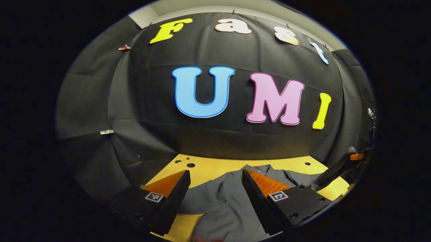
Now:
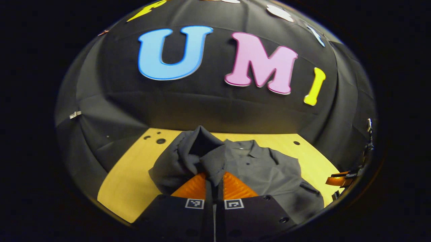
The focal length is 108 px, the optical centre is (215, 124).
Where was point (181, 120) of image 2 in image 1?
[210, 149]
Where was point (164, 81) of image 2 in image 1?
[198, 118]
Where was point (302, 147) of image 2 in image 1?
[312, 166]
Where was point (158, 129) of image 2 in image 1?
[187, 155]
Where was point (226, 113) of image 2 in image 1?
[247, 143]
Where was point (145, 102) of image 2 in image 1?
[179, 132]
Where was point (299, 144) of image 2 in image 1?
[310, 164]
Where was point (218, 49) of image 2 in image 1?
[240, 91]
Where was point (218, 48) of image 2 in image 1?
[239, 89]
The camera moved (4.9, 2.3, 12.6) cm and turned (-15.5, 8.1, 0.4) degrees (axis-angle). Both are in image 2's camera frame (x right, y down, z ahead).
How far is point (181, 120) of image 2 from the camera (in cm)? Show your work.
Match in image 1: (210, 149)
Lens distortion: too large to triangulate
Depth by eye ≈ 54.8 cm
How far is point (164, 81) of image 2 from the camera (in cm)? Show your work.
Match in image 1: (198, 118)
Lens distortion: too large to triangulate
Depth by eye ≈ 40.4 cm
